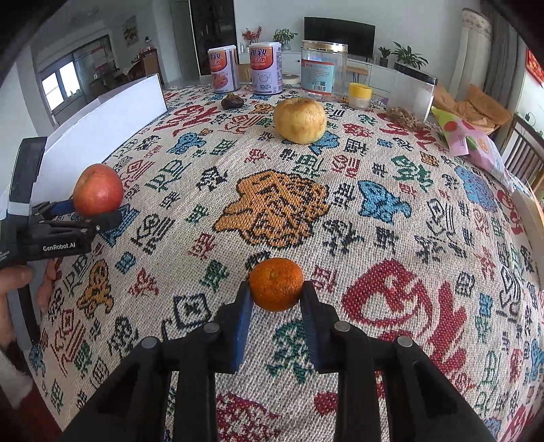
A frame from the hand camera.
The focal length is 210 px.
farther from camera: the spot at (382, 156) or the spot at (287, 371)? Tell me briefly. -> The spot at (382, 156).
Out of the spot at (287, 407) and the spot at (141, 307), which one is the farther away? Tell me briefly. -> The spot at (141, 307) is more distant.
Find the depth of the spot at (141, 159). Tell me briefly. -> The camera is 251 mm from the spot at (141, 159).
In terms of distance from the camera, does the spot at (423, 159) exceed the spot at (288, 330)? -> Yes
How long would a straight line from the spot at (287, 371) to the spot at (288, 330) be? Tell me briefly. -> Approximately 26 mm.
